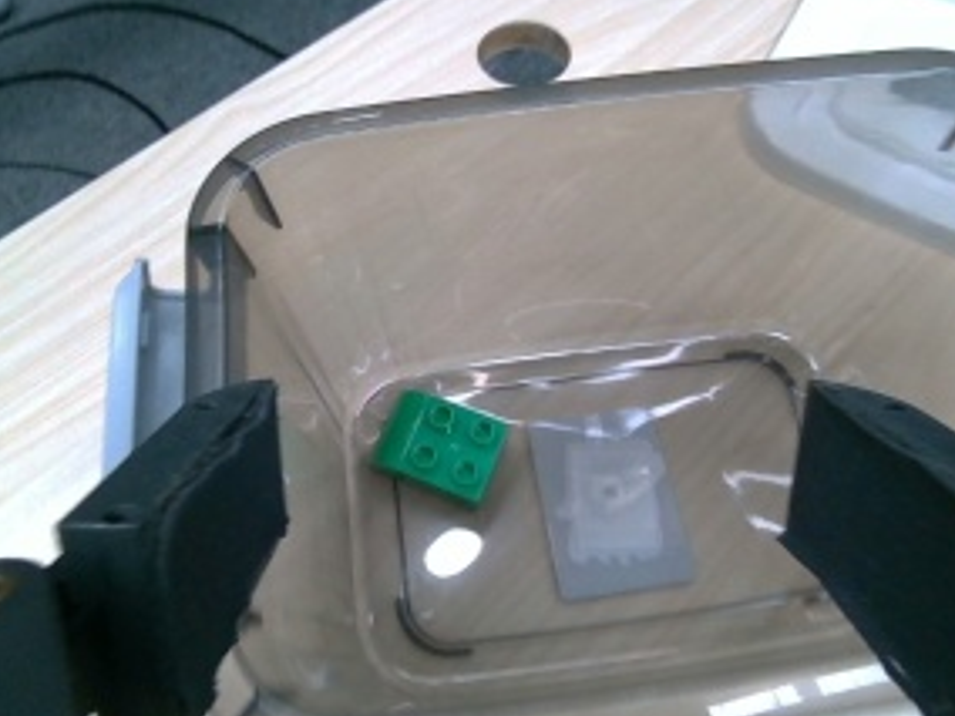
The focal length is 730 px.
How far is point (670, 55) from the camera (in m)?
0.393
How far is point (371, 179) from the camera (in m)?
0.213
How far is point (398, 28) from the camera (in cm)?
40.1
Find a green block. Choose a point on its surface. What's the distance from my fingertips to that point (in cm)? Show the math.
Where the fingertips would meet: pixel (539, 438), depth ~ 11.4 cm
Green block: pixel (438, 445), depth ~ 27.2 cm
Forward = object depth - fingertip depth = 27.2 - 11.4 = 15.8 cm
Right of the fingertips ~ -2.4 cm
Down from the fingertips ~ 1.3 cm
Total distance = sqrt(forward**2 + right**2 + down**2) = sqrt(15.8**2 + (-2.4)**2 + 1.3**2) = 16.0 cm
